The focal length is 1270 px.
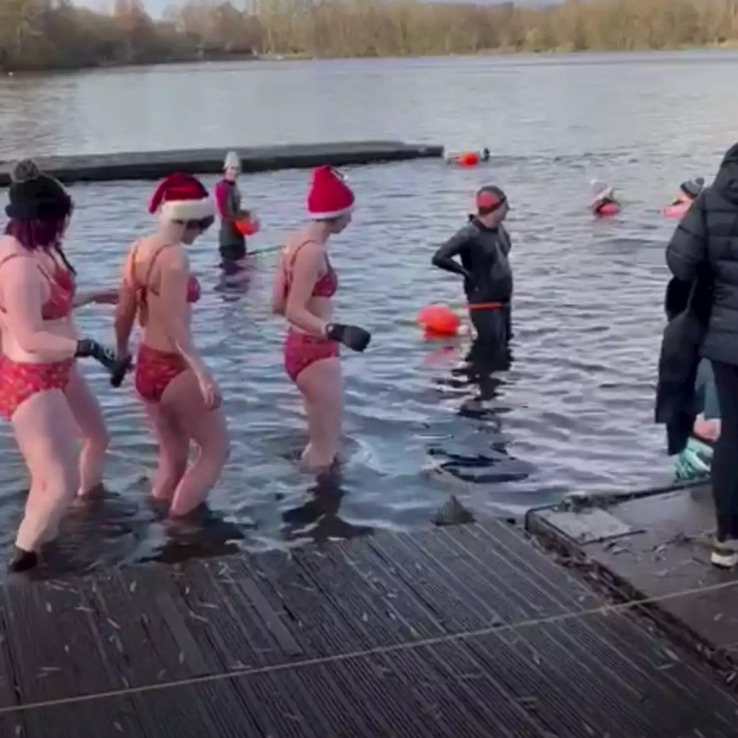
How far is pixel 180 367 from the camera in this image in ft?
20.5

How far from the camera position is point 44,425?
5.68 meters

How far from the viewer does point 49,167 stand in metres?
28.0

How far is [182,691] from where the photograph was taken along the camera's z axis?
439 cm

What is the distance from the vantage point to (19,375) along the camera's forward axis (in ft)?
18.5

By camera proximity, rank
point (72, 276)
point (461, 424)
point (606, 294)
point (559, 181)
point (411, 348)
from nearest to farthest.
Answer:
point (72, 276) → point (461, 424) → point (411, 348) → point (606, 294) → point (559, 181)

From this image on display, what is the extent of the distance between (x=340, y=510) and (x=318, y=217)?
5.64ft

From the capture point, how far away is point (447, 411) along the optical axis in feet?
31.3

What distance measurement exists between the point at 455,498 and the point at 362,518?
1.98 feet

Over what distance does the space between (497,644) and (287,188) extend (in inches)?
864

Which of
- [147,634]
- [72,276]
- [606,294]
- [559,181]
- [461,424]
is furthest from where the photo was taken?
[559,181]

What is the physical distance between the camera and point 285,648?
4.71m

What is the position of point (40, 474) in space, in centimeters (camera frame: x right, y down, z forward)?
(-148, 48, 575)

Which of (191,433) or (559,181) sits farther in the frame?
(559,181)

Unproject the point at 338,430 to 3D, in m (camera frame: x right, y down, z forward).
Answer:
(-0.19, 0.37, 7.67)

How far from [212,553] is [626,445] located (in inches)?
129

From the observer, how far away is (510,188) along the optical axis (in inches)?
1012

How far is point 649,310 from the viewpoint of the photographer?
13.3 meters

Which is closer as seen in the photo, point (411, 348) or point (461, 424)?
point (461, 424)

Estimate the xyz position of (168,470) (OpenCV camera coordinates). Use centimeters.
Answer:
(-111, 56, 706)

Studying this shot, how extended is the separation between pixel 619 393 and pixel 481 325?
4.49 feet

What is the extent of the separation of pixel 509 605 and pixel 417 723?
96 cm

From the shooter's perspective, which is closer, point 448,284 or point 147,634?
point 147,634
